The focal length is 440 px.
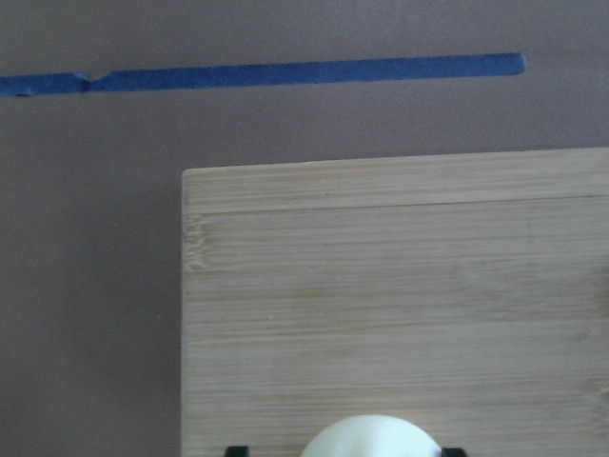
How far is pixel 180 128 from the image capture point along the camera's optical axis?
0.20 metres

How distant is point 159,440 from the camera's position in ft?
0.59

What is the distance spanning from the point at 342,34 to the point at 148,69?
3.55 inches

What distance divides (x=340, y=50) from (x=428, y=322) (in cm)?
12.5

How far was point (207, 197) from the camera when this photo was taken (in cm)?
17.7

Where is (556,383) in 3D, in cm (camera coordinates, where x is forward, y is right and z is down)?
(16.3, 9.3, 5.8)

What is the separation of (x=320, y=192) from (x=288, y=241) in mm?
23

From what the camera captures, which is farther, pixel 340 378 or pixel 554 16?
pixel 554 16

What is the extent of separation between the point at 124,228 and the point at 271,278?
73mm

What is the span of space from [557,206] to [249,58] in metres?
0.14

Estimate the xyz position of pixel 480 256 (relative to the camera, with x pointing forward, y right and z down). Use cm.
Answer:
(17.0, 6.7, 1.1)

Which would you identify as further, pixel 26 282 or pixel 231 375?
pixel 26 282

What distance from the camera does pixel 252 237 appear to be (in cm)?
17.4

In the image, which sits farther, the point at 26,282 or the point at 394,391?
the point at 26,282

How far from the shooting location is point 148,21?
0.673ft

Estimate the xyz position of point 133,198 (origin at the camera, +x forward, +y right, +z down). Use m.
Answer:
(0.195, -0.076, -0.013)

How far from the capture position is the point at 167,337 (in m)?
0.19

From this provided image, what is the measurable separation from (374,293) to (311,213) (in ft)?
0.13

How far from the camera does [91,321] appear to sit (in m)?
0.19

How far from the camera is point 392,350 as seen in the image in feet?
0.55

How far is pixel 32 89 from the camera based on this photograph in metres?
0.20
